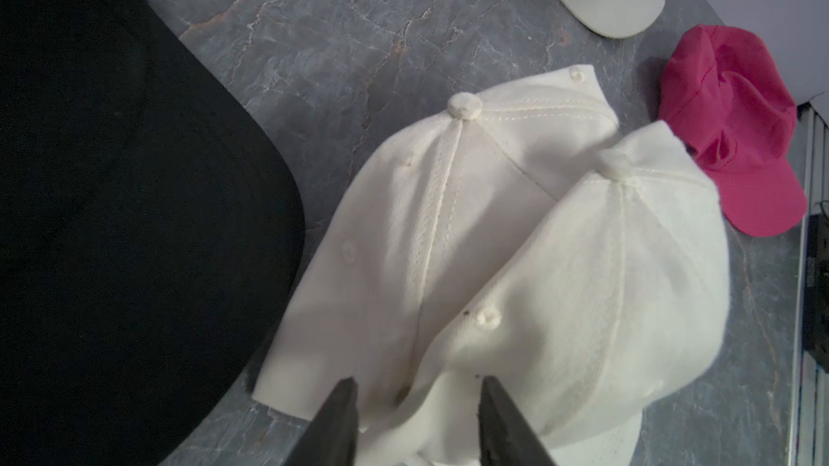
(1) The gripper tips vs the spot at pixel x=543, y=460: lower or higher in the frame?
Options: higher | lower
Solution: higher
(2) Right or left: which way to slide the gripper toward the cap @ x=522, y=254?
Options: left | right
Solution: right
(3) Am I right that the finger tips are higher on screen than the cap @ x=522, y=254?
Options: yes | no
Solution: no
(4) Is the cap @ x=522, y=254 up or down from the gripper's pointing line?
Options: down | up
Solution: up
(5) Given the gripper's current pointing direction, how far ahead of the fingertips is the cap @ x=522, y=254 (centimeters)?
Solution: 1.6 centimetres
